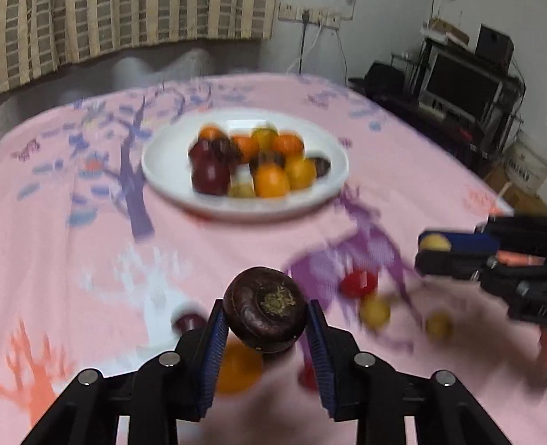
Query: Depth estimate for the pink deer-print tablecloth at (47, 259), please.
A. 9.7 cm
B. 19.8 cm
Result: B. 19.8 cm
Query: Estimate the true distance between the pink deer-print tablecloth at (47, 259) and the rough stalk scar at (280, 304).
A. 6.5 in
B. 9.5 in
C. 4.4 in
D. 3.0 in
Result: B. 9.5 in
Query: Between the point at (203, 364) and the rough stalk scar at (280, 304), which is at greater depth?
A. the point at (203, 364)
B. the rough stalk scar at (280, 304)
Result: B. the rough stalk scar at (280, 304)
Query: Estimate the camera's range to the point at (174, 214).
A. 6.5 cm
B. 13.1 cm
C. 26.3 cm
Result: C. 26.3 cm
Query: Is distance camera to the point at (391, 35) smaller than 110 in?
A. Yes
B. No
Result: A. Yes
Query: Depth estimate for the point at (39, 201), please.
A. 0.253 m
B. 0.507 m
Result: A. 0.253 m
